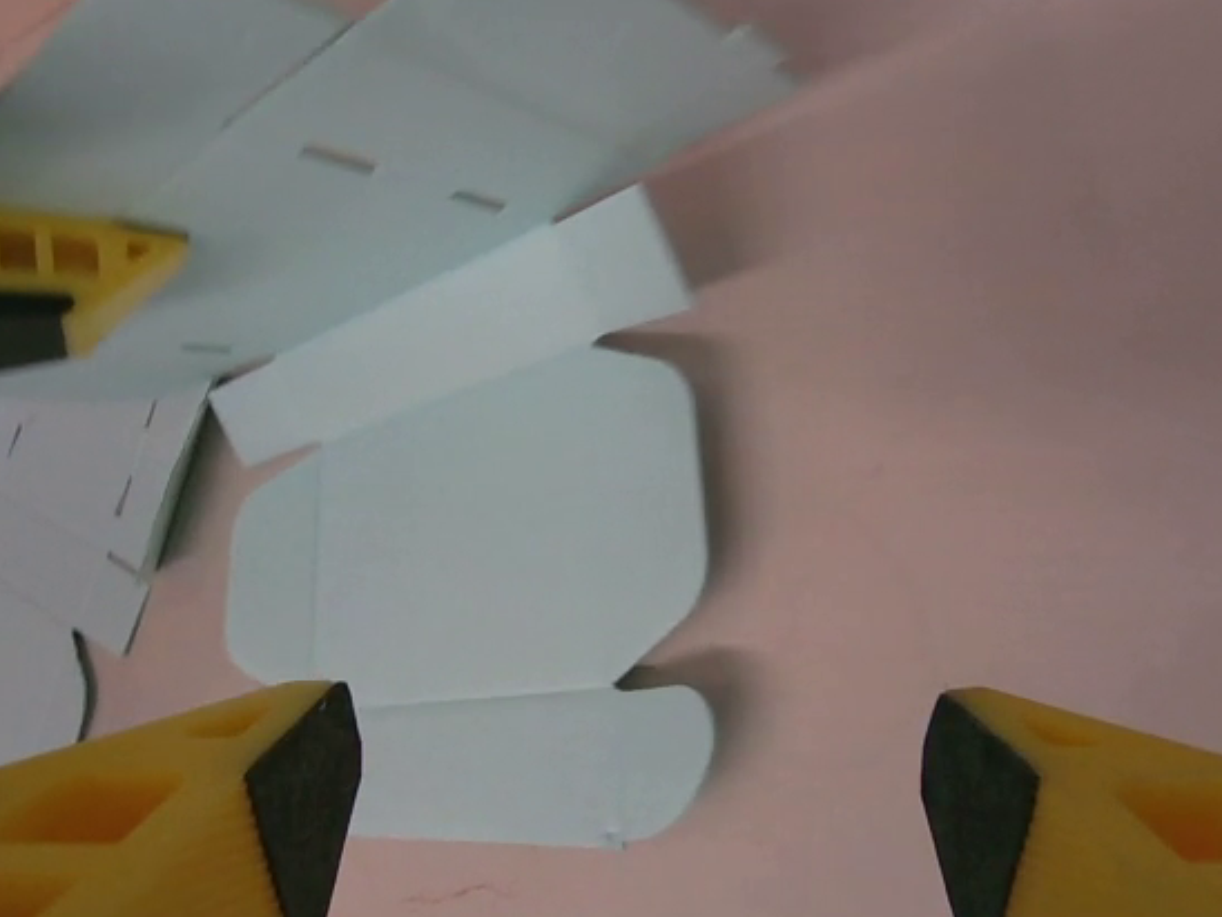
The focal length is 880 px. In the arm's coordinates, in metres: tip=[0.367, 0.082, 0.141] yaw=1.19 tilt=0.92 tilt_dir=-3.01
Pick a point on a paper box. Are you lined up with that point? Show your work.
Paper box: at (476, 525)
Where the gripper would land if it went straight down: (948, 703)
Offset right in the image: about -0.149 m
Offset up in the image: about 0.054 m
Image right, in the arm's axes = (cos(yaw), sin(yaw)) = (cos(1.19), sin(1.19)) = (0.372, 0.928)
Image up, in the arm's axes = (-sin(yaw), cos(yaw)) = (-0.928, 0.372)
Move = offset right * image right + offset up * image up = -0.149 * (0.372, 0.928) + 0.054 * (-0.928, 0.372) = (-0.106, -0.118) m
New position = tip + move = (0.367, 0.082) + (-0.106, -0.118) = (0.261, -0.036) m
Length of the move = sqrt((-0.106)^2 + (-0.118)^2) = 0.159 m
Lined up (within 0.02 m)? 0.159 >= 0.02, so no
